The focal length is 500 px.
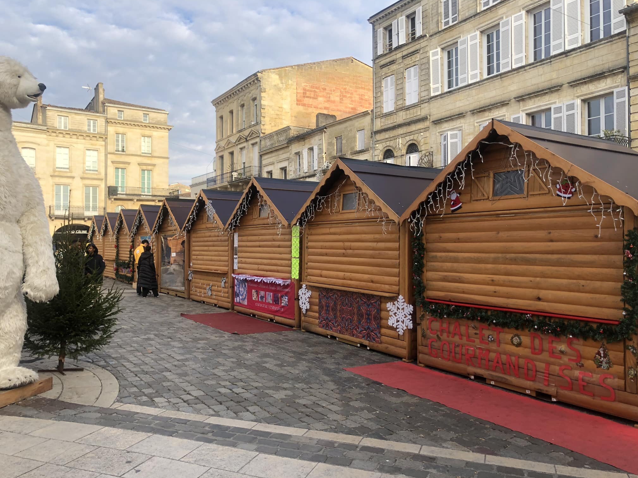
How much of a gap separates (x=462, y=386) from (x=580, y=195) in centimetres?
286

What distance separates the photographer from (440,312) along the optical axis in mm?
7447

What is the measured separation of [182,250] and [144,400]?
39.2 feet

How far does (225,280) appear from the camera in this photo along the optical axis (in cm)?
1455

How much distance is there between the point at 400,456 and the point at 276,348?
487cm

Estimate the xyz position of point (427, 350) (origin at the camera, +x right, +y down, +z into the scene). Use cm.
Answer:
(167, 171, 769)

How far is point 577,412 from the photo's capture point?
18.5ft

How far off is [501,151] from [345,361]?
3990 millimetres

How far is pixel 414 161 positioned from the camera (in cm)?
2358

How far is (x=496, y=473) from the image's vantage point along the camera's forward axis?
402 cm

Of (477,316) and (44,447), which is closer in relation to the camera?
(44,447)

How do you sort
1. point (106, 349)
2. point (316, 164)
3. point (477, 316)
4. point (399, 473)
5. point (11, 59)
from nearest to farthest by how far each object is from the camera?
point (399, 473), point (11, 59), point (477, 316), point (106, 349), point (316, 164)

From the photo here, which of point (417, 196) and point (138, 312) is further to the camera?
point (138, 312)

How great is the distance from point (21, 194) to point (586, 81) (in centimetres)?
1681

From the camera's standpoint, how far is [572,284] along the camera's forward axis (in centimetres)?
574

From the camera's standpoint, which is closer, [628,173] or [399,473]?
[399,473]

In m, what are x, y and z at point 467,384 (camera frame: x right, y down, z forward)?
(2.01, 1.97, 6.76)

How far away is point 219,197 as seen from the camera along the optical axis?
15.4m

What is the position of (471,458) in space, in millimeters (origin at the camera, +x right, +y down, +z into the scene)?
(1309, 1890, 4306)

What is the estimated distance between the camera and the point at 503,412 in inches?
222

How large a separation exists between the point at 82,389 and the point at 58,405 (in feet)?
2.50

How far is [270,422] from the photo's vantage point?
5.22 m

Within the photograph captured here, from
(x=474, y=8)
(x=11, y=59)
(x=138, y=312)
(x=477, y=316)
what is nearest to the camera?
(x=11, y=59)
